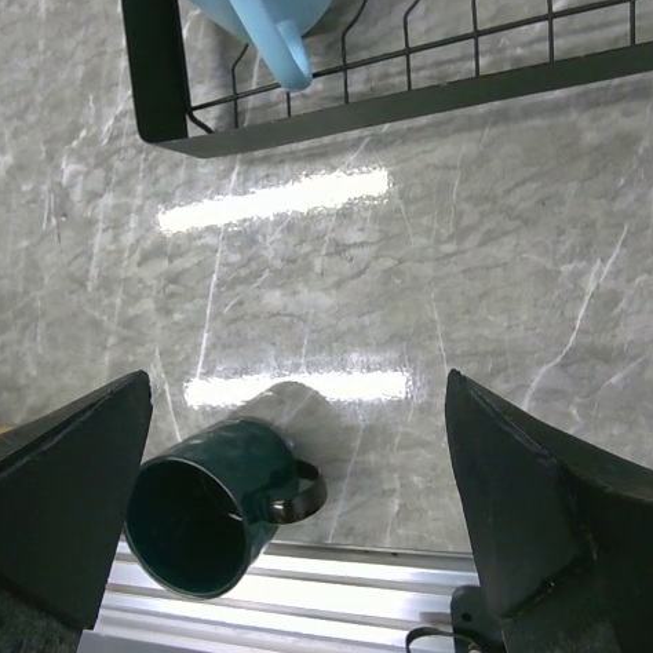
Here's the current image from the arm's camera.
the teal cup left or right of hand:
Left.
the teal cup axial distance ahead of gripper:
48 millimetres.
